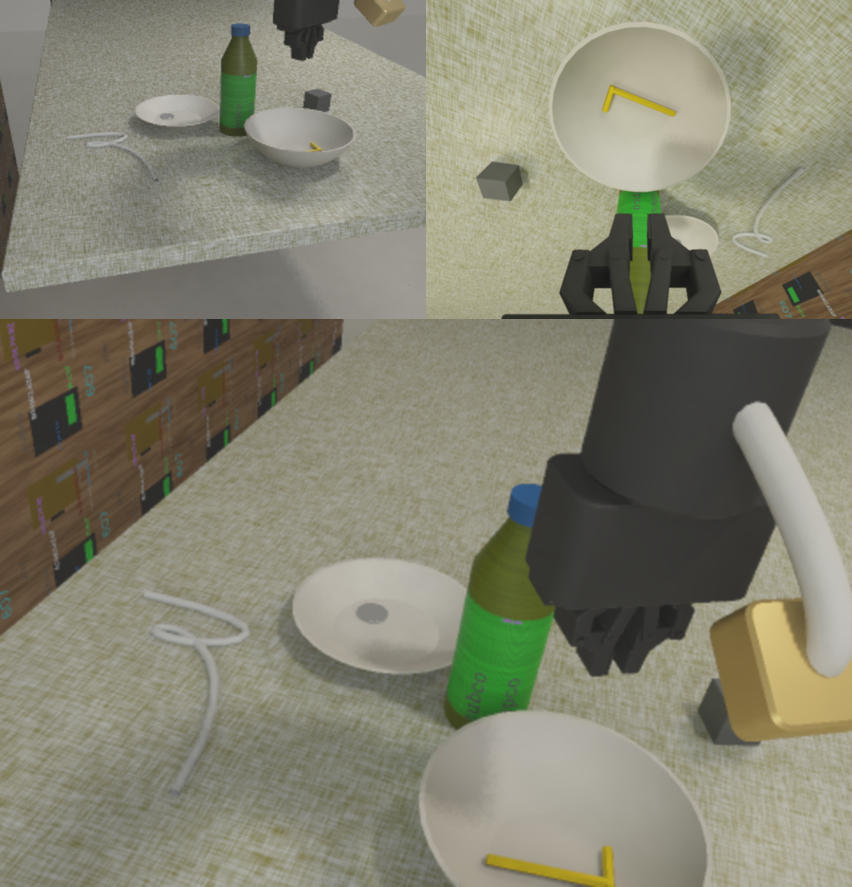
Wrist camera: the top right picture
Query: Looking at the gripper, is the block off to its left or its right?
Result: left
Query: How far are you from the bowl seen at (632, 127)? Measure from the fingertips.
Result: 147 mm
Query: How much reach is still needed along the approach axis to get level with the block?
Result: 119 mm
